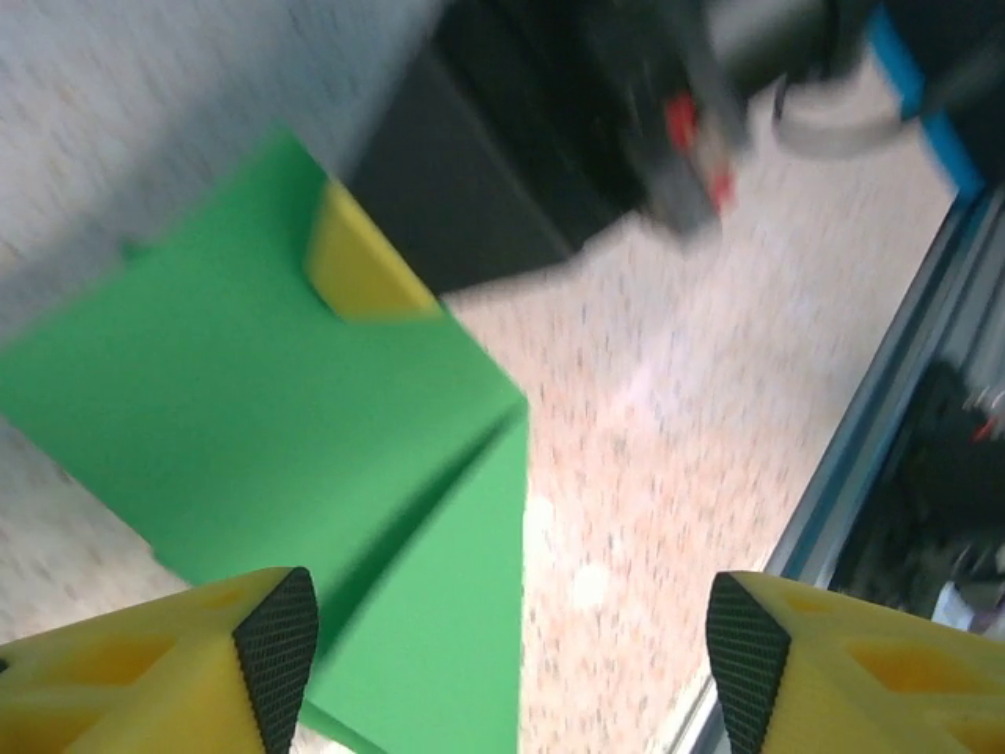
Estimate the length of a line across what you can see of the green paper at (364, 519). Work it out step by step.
Actual size ≈ 16.6 cm
Edge pixels: (134, 260), (516, 689)
Apparent size = √((516 − 134)² + (689 − 260)²) = 574 px
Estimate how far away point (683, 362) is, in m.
0.303
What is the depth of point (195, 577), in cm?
14.9
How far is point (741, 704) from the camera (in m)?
0.084
